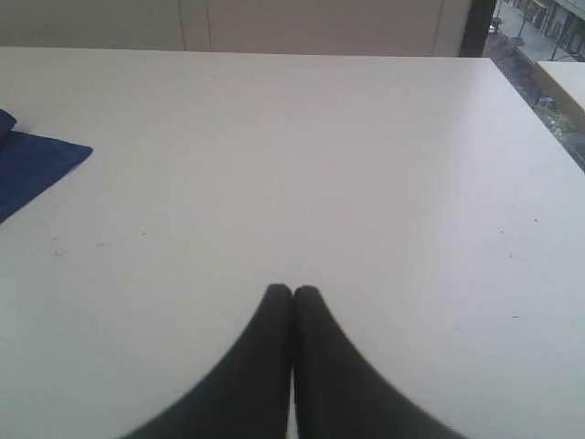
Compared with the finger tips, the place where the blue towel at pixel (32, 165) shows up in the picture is higher.
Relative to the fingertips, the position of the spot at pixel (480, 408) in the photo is lower.
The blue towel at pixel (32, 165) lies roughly 41 cm from the fingertips.
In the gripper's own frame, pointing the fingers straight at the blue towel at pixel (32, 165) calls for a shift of 25 cm left and 5 cm down.
